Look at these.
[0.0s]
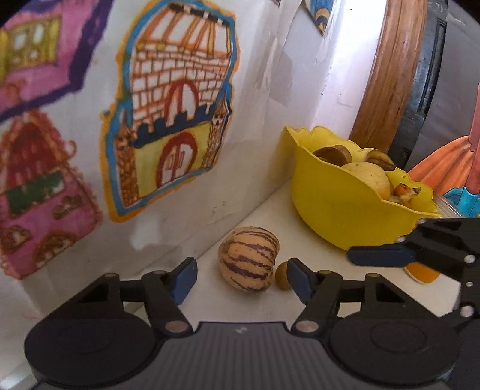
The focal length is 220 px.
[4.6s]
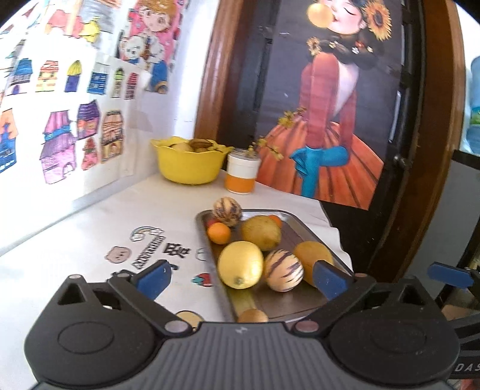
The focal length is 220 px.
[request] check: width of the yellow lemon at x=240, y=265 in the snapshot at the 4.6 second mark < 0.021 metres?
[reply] No.
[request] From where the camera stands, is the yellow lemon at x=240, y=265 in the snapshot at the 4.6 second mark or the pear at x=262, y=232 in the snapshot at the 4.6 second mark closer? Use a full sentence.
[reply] Checking the yellow lemon at x=240, y=265 in the snapshot at the 4.6 second mark against the pear at x=262, y=232 in the snapshot at the 4.6 second mark, the one with less depth is the yellow lemon.
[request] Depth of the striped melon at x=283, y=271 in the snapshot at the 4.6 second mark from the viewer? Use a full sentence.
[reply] Measured from the camera, the striped melon at x=283, y=271 in the snapshot at the 4.6 second mark is 0.246 metres away.
